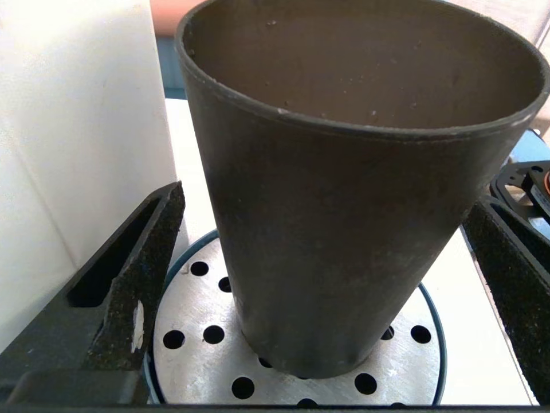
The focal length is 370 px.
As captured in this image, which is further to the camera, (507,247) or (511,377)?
(511,377)

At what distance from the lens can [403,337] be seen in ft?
0.502

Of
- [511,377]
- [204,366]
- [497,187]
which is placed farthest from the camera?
[497,187]

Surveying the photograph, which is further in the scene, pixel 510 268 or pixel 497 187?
pixel 497 187

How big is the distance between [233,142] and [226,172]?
0.012 m

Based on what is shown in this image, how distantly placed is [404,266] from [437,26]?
2.39 inches

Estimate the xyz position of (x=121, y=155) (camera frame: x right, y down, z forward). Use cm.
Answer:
(-4.8, -1.6, 12.0)

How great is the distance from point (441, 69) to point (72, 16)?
0.090m

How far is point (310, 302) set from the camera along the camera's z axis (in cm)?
9.7

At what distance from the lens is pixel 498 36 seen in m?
0.082

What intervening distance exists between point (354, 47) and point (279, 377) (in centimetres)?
11.8

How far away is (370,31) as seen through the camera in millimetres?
104

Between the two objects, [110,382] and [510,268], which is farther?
[510,268]

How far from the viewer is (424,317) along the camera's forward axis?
0.158 metres

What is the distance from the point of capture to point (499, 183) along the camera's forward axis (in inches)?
15.40

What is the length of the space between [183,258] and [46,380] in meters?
0.125

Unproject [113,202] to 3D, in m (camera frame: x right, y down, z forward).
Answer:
(-0.051, -0.001, 0.120)

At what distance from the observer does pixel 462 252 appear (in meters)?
0.253

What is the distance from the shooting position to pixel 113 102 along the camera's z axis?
11.0 centimetres

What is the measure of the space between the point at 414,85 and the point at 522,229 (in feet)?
0.158

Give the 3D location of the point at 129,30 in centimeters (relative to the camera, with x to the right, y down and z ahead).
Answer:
(-4.3, -5.2, 11.3)

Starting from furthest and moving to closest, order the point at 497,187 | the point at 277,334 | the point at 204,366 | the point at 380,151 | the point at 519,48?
the point at 497,187 > the point at 204,366 > the point at 277,334 > the point at 519,48 > the point at 380,151

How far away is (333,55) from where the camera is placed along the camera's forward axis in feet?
0.360
